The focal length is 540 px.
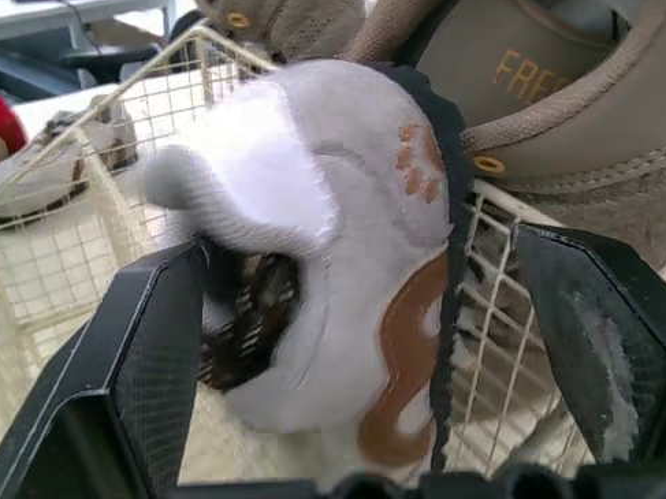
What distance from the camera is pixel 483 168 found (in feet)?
0.438

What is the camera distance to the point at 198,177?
8.9 cm

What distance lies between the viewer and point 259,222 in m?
0.089

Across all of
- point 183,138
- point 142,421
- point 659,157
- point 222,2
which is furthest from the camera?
point 222,2

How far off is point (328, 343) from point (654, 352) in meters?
0.055

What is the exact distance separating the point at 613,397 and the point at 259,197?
0.061m

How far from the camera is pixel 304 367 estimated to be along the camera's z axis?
0.102 metres

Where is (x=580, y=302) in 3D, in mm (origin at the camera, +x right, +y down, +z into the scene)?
(38, 8, 81)

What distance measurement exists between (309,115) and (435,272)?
47 millimetres

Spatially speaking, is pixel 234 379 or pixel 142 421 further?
pixel 234 379

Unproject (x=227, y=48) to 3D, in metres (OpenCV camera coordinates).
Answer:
(-0.047, -0.091, 0.236)

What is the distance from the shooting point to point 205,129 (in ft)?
0.308

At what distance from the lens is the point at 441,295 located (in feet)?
0.414

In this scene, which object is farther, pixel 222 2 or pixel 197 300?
pixel 222 2

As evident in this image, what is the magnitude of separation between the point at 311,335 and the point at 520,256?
45 millimetres

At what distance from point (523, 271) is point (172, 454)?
73 millimetres

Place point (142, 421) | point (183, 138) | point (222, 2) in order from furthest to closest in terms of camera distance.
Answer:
point (222, 2)
point (183, 138)
point (142, 421)

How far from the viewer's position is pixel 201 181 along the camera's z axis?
0.294 ft

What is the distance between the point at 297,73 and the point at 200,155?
3.1cm

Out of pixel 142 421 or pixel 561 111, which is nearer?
pixel 142 421

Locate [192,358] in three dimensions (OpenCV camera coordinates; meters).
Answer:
(-0.024, 0.018, 0.089)

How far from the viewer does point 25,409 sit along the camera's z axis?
0.196ft

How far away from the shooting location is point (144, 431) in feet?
0.220
